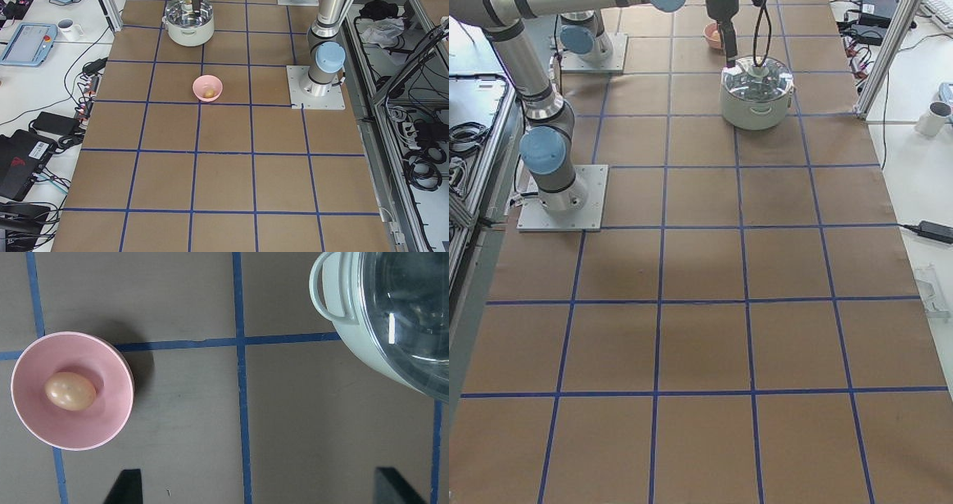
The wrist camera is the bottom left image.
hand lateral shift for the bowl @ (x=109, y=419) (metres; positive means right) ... -0.151
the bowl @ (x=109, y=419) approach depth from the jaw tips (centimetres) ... 28.4
